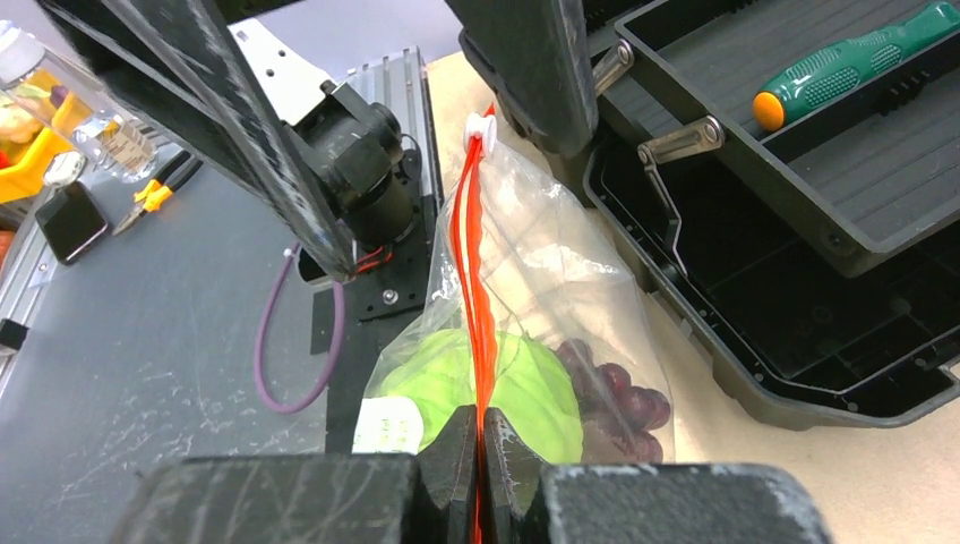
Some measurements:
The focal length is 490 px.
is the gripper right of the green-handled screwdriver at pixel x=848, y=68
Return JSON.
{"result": false}

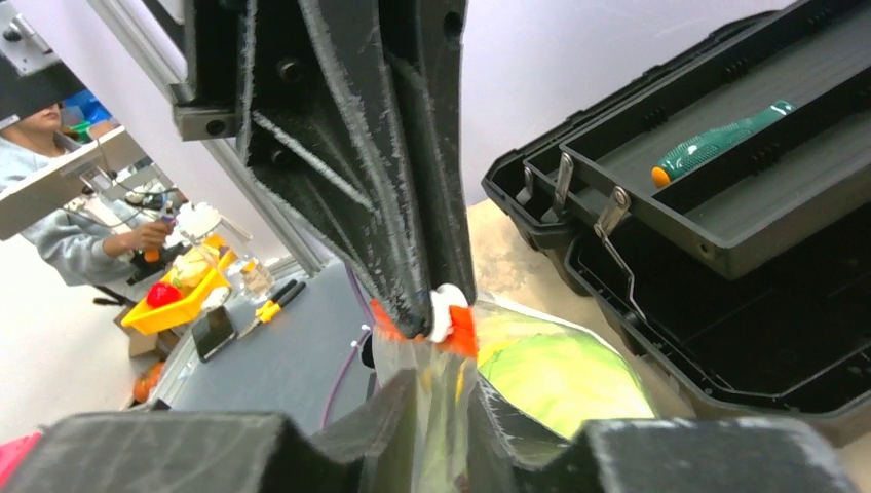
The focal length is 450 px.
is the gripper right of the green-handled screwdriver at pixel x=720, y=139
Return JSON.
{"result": false}

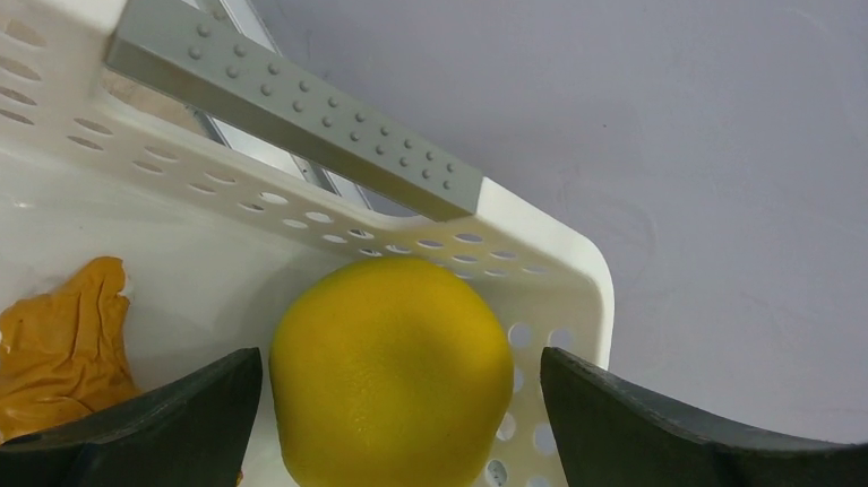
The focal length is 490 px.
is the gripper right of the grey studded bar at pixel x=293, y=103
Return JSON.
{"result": true}

